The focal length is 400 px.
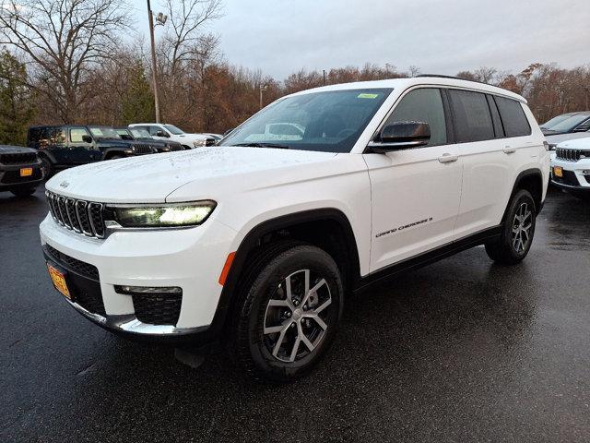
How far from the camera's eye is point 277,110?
3527 millimetres

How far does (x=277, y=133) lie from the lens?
10.2 ft

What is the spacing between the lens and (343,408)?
2.13 meters

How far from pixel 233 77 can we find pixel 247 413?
162 ft

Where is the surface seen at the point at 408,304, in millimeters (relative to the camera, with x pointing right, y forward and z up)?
(980, 3434, -710)

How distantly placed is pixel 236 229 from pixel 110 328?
2.66 ft

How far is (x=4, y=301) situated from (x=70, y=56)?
28348 millimetres

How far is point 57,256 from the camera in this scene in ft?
7.65

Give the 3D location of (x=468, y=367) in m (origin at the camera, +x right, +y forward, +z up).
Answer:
(1.08, 2.47, -0.90)

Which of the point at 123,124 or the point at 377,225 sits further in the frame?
the point at 123,124

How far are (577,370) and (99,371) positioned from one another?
2.93 metres

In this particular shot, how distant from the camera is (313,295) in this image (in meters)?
2.38

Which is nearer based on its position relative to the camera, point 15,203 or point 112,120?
point 15,203

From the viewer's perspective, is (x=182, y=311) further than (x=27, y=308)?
No

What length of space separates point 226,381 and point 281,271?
2.59ft

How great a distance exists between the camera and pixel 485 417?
6.70 feet

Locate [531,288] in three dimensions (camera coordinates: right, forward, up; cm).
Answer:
(221, 373, -62)

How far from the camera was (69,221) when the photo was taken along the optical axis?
2.26 metres

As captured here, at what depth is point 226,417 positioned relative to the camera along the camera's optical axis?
2070mm

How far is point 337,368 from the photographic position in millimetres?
2486

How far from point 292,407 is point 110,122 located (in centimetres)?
3291

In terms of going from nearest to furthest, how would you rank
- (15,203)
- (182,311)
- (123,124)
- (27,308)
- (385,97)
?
(182,311) → (385,97) → (27,308) → (15,203) → (123,124)

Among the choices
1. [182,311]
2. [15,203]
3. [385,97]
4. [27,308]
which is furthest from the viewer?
[15,203]
